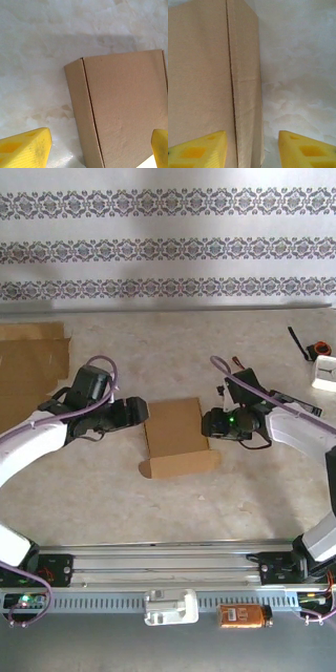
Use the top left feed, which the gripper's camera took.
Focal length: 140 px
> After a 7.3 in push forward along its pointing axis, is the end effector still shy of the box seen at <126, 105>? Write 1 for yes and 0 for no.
0
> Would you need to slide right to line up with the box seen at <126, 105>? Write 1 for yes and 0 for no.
1
